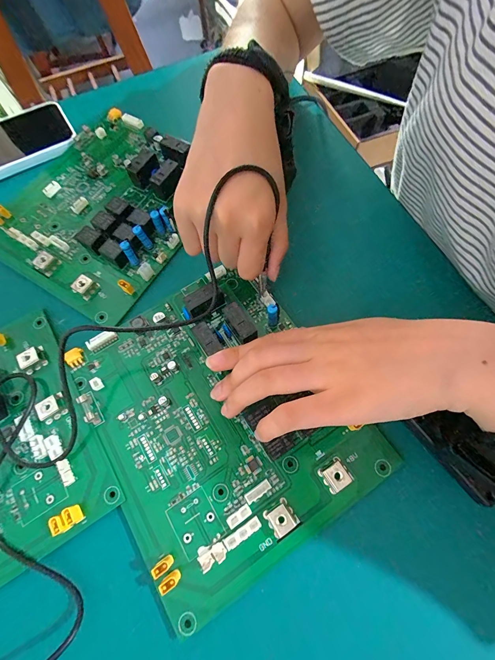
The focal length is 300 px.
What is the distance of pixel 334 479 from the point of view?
195mm

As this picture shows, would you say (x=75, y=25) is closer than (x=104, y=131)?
No

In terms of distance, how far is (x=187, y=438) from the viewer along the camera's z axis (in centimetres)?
21.5

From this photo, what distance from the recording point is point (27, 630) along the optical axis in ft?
0.60

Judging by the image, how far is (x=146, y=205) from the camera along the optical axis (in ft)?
0.92

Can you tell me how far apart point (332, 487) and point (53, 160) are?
1.329 ft

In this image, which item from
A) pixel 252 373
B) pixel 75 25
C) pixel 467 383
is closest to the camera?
pixel 467 383

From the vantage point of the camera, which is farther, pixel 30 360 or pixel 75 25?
pixel 75 25

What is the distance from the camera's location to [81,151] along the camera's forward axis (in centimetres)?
31.1

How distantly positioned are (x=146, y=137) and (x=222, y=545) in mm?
372

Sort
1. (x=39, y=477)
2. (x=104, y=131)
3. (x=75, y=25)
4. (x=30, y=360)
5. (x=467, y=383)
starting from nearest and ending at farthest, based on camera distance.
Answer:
1. (x=467, y=383)
2. (x=39, y=477)
3. (x=30, y=360)
4. (x=104, y=131)
5. (x=75, y=25)

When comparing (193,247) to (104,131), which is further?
(104,131)

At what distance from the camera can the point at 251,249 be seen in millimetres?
208

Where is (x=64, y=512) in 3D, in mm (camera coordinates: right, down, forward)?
(-117, 117, 191)

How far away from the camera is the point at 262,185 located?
0.19 meters

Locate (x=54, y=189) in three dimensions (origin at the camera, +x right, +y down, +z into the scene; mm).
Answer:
(-189, -138, 293)

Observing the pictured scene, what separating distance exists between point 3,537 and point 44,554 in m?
0.03

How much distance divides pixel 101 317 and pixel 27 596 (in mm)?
188

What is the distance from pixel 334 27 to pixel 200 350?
0.928 feet

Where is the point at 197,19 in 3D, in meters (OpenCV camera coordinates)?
(-0.255, -1.590, 1.531)

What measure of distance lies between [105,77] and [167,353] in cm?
140.8

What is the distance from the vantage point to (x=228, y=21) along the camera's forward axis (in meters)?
1.00

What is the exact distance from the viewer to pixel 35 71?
3.597 ft
